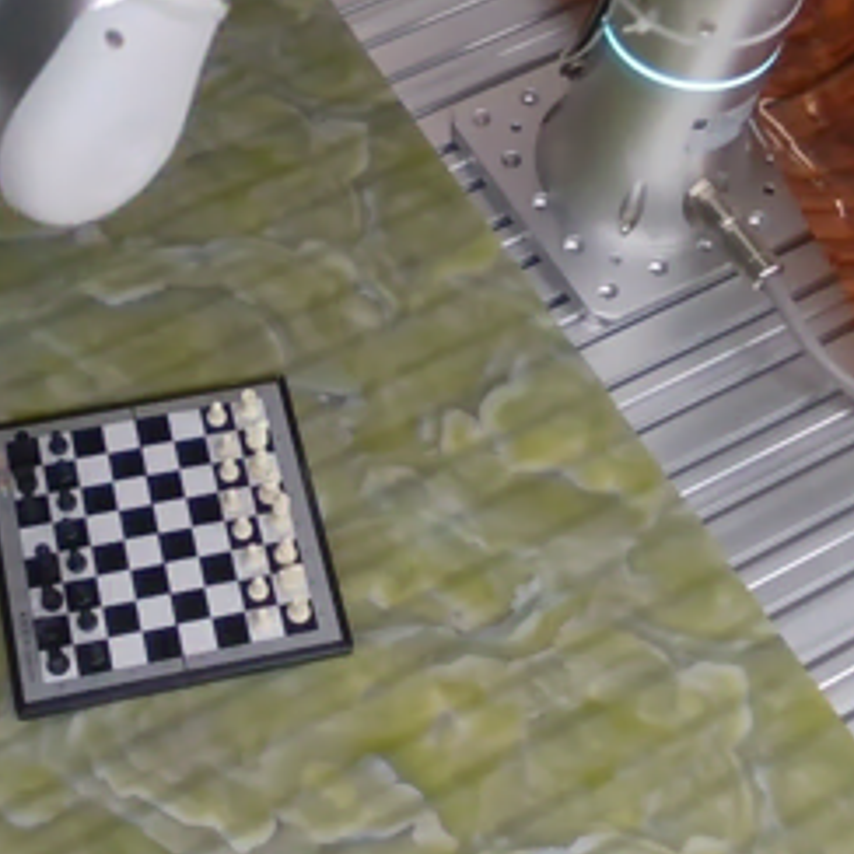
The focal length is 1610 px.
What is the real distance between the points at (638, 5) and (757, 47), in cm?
8.4
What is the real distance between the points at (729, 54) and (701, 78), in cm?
2.6
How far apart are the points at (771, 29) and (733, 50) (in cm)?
2.8
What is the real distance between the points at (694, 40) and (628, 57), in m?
0.056
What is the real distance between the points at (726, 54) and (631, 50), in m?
0.064
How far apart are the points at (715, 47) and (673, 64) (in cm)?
3.1
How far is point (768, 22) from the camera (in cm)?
103.9
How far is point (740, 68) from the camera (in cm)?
107.1
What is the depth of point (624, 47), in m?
1.090
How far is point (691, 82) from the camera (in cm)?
107.8
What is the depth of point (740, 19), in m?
1.026
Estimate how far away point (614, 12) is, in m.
1.086
